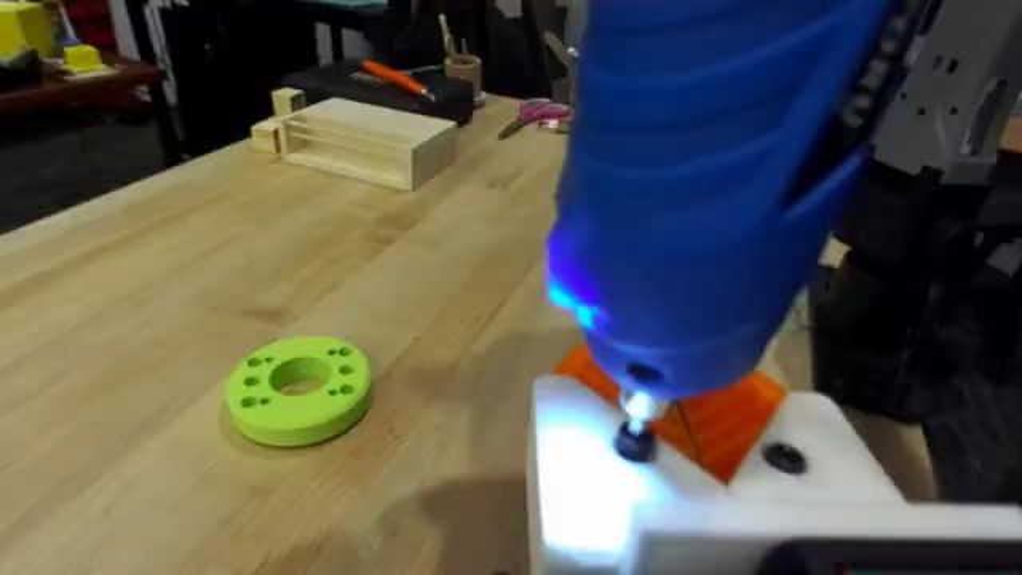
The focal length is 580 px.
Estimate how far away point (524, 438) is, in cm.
37.1
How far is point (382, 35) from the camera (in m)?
1.560
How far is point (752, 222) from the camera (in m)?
0.099
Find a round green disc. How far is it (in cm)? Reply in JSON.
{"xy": [299, 382], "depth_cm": 39.1}
